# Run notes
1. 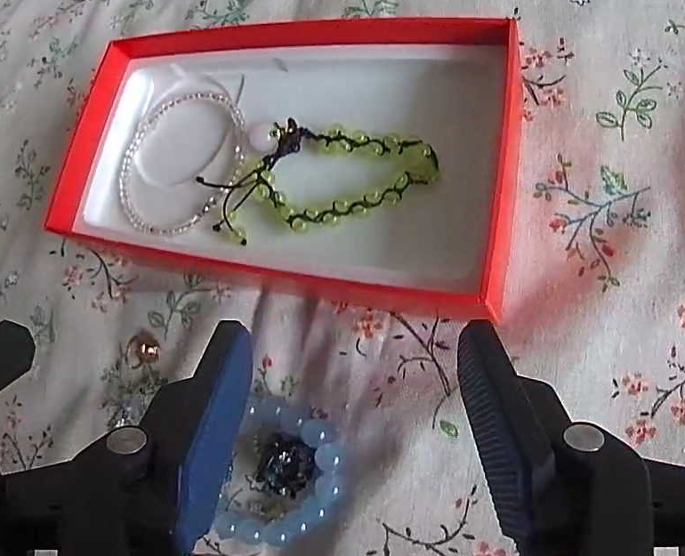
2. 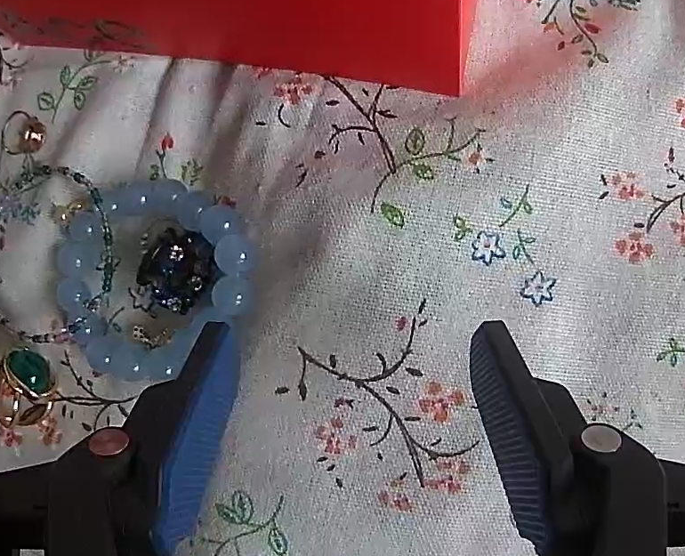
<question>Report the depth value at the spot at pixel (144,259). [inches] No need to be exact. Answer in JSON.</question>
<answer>{"estimate_in": 6}</answer>
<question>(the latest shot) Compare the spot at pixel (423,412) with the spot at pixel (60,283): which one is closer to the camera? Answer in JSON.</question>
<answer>{"estimate": "spot at pixel (423,412)"}</answer>
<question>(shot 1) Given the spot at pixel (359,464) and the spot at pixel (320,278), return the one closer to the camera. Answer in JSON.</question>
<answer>{"estimate": "spot at pixel (320,278)"}</answer>
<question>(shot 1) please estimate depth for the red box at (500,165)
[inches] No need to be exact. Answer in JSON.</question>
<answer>{"estimate_in": 6}</answer>
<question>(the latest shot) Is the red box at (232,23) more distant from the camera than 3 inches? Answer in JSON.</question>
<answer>{"estimate": true}</answer>
